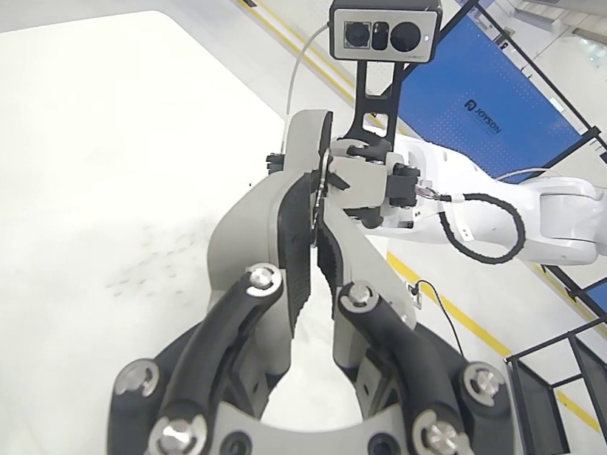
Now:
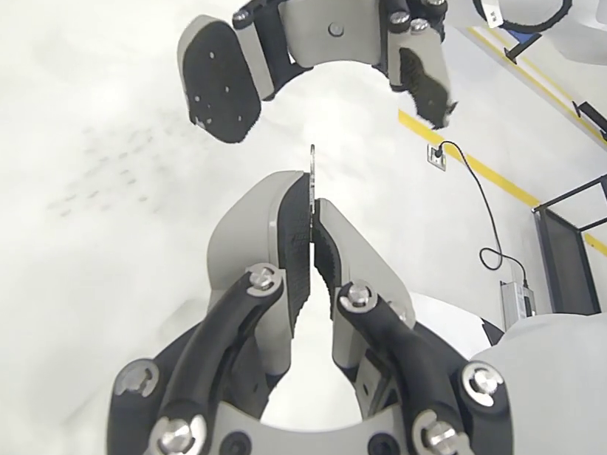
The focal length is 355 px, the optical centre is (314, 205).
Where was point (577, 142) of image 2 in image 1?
[544, 297]
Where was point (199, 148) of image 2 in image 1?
hidden
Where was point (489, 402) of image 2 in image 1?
on the gripper
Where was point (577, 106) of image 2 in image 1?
[543, 265]
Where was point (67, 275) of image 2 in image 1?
[108, 348]
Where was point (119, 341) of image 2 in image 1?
hidden
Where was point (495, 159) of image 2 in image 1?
[468, 303]
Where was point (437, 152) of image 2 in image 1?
[413, 289]
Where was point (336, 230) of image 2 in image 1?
moved
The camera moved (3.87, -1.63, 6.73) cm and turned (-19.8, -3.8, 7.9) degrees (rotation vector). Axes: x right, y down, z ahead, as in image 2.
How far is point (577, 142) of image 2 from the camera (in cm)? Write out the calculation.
Same point in image 1: (544, 297)
Lens distortion: too large to triangulate
Depth ≈ 303.5 cm
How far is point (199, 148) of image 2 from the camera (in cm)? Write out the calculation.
Same point in image 1: hidden, so can't triangulate
Depth ≈ 33.4 cm
